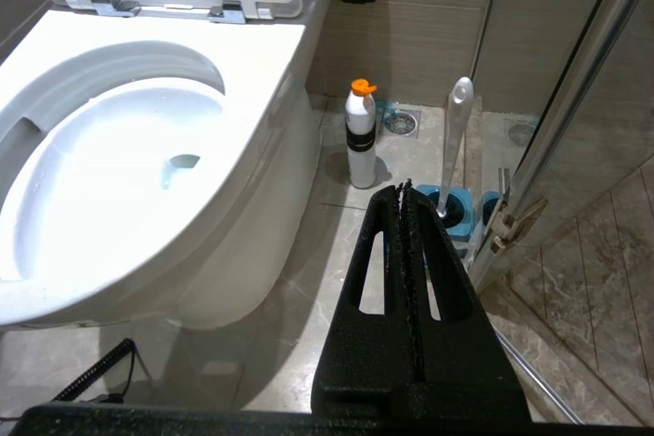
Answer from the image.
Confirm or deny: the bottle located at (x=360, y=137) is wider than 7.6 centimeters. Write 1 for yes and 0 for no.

0

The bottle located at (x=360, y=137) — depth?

Approx. 77.1 centimeters

